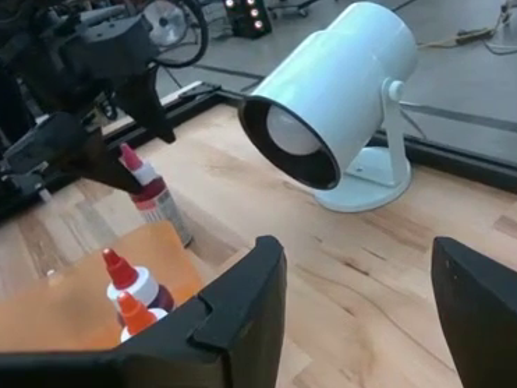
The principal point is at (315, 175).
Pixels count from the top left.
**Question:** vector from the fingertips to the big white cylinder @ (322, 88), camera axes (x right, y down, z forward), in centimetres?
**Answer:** (-0.6, -8.8, 25.0)

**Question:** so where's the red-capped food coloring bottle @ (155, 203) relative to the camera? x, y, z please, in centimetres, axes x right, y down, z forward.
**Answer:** (-15.3, 2.6, 42.8)

